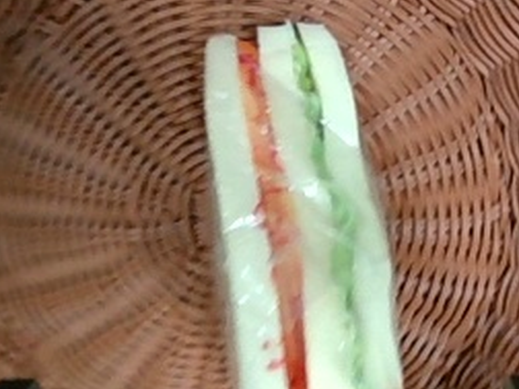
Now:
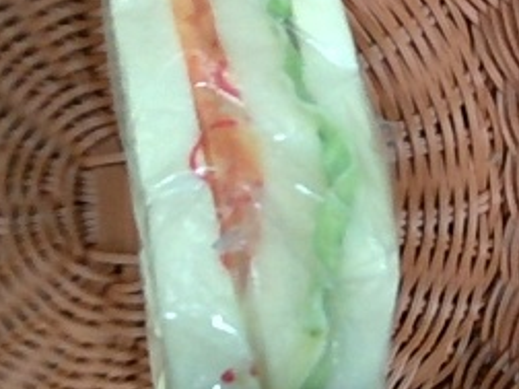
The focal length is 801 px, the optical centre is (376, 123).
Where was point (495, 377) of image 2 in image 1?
[506, 343]
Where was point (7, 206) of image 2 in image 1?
[138, 220]
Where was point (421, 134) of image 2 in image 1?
[447, 161]
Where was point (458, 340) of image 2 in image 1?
[478, 316]
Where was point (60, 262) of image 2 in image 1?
[178, 261]
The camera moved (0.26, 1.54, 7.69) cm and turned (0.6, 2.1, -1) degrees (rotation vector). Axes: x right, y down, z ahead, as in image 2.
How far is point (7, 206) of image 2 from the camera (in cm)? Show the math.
Match in image 1: (138, 220)
Lens distortion: small
Corrected for the turn = (138, 220) rotated by (-0.6, -2.1, 1) degrees = (104, 225)
Shift in x = 104 − 7 = 97 px
Pixels from centre = 104 − 376 = -272 px
Depth = (focal length × move right − pixels from centre × move ahead) ÷ shift = (801 × 0.26 − (-272) × 7.69) ÷ 97 = (208.26 − (-2091.68)) ÷ 97 = 2299.94 ÷ 97 = 23.7 cm
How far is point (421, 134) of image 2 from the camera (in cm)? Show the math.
Match in image 1: (447, 161)
Lens distortion: small
Corrected for the turn = (447, 161) rotated by (-0.6, -2.1, 1) degrees = (417, 170)
Shift in y = 170 − 134 = 36 px
Pixels from centre = 170 − 123 = 47 px
Depth = (focal length × move down − pixels from centre × move ahead) ÷ shift = (801 × 1.54 − 47 × 7.69) ÷ 36 = (1233.54 − 361.43) ÷ 36 = 872.11 ÷ 36 = 24.2 cm
